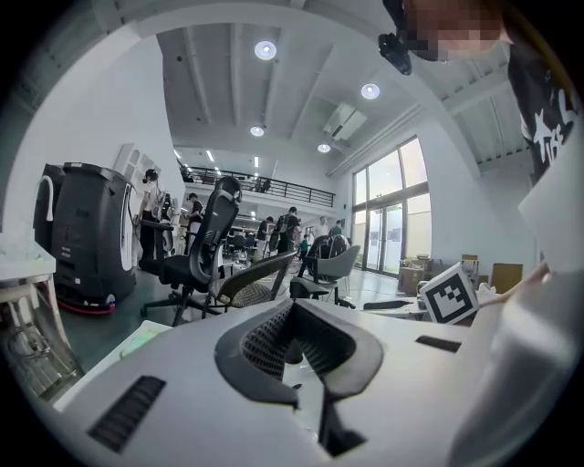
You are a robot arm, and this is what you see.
Tell me the distance between point (311, 140) and point (268, 283). (Unit: m) Roughly is fine. Digits only. 6.1
Which has more distance from the camera: point (268, 283) or point (314, 144)? point (314, 144)
Which is farther out, point (247, 114) or point (397, 284)? point (247, 114)
Give me the range from the camera to point (311, 140). (Unit: m) Roughly is fine. Digits only. 5.5
Roughly how far is point (361, 181) from point (247, 114) in the actual scene in m? Roughly is fine. Digits only. 5.6
What's the z-distance of point (230, 238) from the camera in m? Roughly is fine. Digits only. 4.6
Please determine how far apart point (230, 238) and point (314, 144) are. (Unit: m) Roughly is fine. Digits only. 5.4
what depth is point (361, 181) at
(Unit: m) Roughly is fine. Digits only. 5.2
